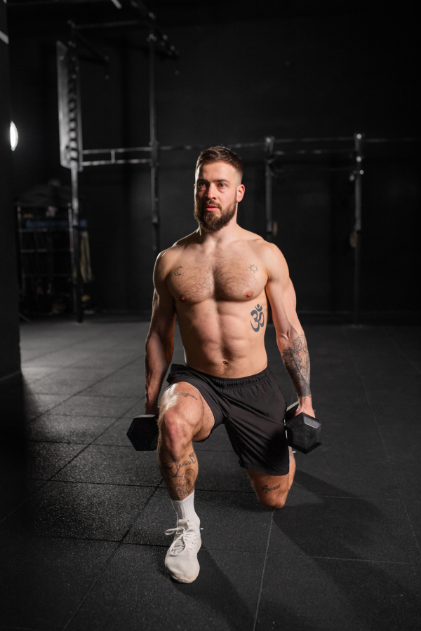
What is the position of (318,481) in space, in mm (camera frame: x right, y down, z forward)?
(460, 708, 2209)

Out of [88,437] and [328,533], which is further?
[88,437]

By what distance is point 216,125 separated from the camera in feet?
25.5

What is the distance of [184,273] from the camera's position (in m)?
1.87

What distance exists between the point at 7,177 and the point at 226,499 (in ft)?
10.7

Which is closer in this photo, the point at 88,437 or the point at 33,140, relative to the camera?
the point at 88,437

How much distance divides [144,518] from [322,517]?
2.13 ft

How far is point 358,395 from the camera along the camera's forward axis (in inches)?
138

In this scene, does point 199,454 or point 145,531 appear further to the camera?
point 199,454

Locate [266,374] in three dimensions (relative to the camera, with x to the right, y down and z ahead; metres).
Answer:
(0.21, 0.23, 1.96)

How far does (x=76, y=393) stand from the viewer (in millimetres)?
3666

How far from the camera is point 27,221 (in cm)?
806

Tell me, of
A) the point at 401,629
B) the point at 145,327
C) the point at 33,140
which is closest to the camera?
the point at 401,629

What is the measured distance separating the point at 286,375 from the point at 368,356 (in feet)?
3.46

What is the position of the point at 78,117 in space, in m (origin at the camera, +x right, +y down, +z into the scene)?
(-1.83, -2.74, 7.15)

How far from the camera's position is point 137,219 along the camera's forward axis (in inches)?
319

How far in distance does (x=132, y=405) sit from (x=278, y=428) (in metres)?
1.67

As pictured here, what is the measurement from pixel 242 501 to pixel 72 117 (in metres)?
6.56

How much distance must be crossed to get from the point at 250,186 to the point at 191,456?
21.6ft

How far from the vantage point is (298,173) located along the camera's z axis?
7598 mm

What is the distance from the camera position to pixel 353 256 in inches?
302

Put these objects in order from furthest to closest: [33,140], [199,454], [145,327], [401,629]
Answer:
[33,140]
[145,327]
[199,454]
[401,629]

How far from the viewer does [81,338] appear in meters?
6.05
